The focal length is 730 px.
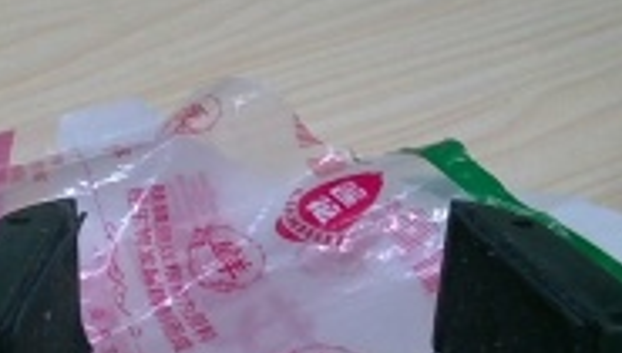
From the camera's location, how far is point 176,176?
0.587ft

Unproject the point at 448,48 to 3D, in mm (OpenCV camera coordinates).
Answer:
(53, -50, 308)

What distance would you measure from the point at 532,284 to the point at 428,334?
6.9 centimetres

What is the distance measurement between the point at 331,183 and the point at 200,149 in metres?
0.034

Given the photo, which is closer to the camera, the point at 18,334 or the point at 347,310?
the point at 18,334

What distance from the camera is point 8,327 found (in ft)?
0.230

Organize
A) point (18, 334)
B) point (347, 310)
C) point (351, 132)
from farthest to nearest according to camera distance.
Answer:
point (351, 132), point (347, 310), point (18, 334)

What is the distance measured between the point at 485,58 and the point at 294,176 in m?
0.143

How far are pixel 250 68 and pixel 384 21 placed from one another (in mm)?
66

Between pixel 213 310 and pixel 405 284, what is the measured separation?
4.4 cm

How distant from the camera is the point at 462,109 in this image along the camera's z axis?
281mm

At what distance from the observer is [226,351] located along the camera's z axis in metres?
0.155

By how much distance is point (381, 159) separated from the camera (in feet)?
0.641

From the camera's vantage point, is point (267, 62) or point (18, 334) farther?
point (267, 62)

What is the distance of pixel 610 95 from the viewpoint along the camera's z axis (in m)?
0.300

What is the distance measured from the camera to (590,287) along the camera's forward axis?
0.084 meters

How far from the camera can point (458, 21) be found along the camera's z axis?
32.2 centimetres

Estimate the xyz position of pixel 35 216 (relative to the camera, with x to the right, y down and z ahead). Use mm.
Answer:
(-37, 5, 95)

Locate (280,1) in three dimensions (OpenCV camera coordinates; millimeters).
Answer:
(-14, -73, 317)

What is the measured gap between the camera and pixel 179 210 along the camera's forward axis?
0.176 metres

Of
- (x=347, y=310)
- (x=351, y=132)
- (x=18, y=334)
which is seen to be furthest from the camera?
(x=351, y=132)

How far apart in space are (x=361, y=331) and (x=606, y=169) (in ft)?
0.481

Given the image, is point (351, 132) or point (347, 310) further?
point (351, 132)
